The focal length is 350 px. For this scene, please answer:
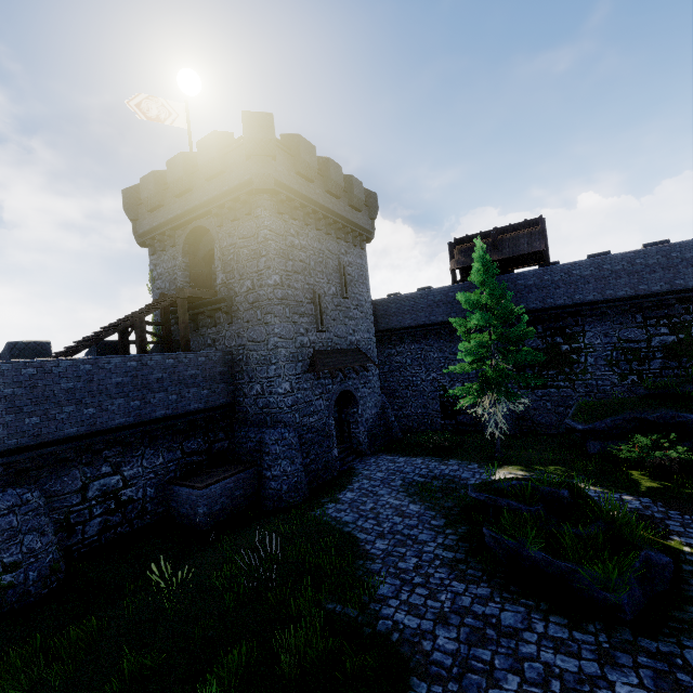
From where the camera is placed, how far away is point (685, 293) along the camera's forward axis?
60.8 ft

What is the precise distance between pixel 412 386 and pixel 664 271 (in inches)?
647

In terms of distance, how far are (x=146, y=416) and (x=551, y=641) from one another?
1376 cm

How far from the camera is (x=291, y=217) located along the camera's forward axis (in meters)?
17.2

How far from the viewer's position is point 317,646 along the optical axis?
261 inches

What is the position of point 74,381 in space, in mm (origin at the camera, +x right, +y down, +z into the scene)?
(-9081, 1174, 11555)

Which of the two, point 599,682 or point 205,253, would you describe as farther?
point 205,253

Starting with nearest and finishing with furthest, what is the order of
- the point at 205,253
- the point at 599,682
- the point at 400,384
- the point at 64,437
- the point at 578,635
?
the point at 599,682, the point at 578,635, the point at 64,437, the point at 205,253, the point at 400,384

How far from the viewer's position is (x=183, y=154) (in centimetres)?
1736

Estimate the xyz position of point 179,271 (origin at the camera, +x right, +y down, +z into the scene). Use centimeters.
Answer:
(-915, -412, 1895)

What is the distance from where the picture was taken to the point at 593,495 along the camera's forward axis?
1209 centimetres

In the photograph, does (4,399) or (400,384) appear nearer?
(4,399)

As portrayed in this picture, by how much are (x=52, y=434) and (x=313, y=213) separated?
14817 mm

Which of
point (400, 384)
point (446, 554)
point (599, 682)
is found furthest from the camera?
point (400, 384)

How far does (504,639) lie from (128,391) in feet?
44.0

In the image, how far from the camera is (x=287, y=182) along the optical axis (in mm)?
16500

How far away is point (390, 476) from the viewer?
642 inches

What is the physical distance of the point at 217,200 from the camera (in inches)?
665

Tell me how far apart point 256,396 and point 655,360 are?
2204 cm

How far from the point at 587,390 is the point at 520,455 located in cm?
838

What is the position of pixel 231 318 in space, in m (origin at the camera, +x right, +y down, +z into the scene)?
(-5.67, -1.36, 17.03)

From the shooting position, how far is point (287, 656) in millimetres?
6441

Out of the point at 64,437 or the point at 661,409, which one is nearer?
the point at 64,437
